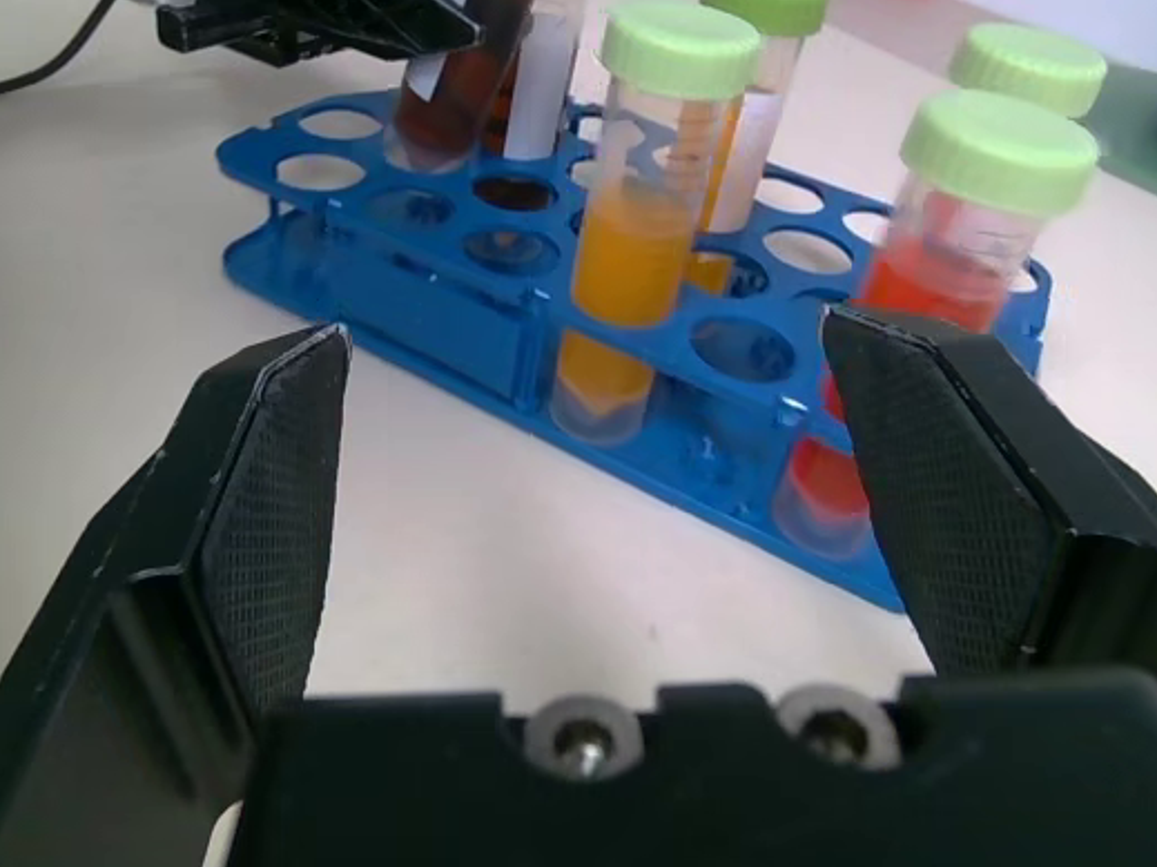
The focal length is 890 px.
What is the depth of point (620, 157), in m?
0.20
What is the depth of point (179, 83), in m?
0.40
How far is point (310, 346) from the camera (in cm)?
9.3
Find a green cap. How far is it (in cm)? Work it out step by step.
Position in the image: (993, 150)
Opposite edges: (914, 120), (1087, 185)
Span in the image = sqrt((1087 - 914)^2 + (185 - 120)^2) = 185 px
True span: about 3.2 cm
Distance = focal length * true span / span in the image = 890 * 3.2 / 185 = 15.4 cm
